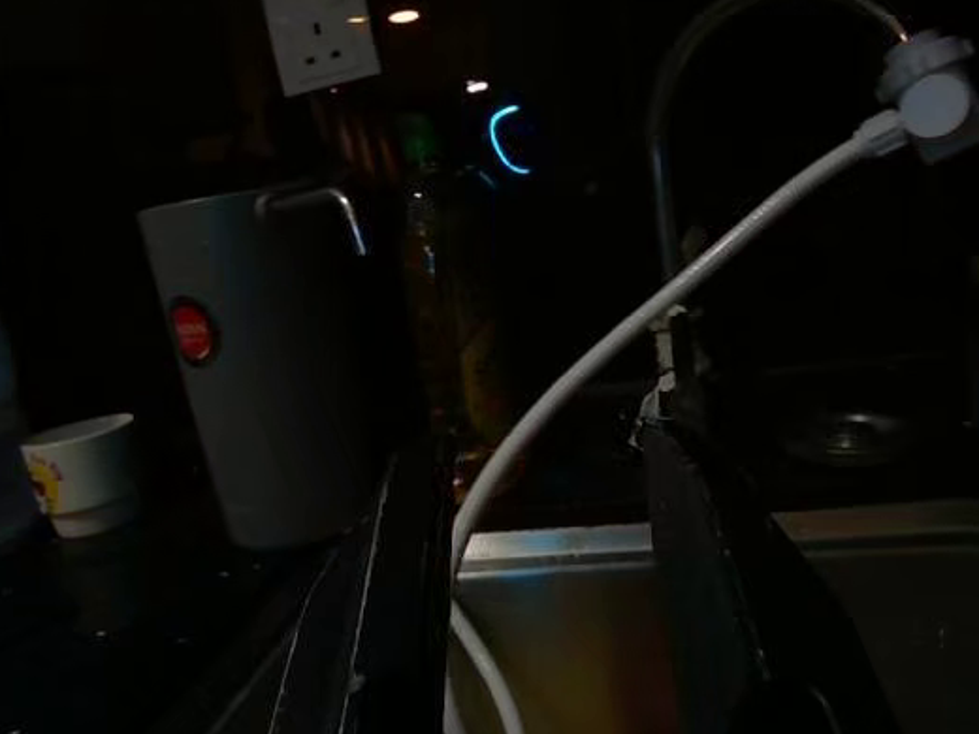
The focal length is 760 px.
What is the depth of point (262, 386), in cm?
50.2
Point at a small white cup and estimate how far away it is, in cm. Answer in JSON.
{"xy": [80, 469], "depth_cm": 60.0}
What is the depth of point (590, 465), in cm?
58.0
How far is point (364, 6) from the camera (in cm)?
58.9
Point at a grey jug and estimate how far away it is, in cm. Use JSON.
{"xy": [268, 384], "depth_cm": 50.2}
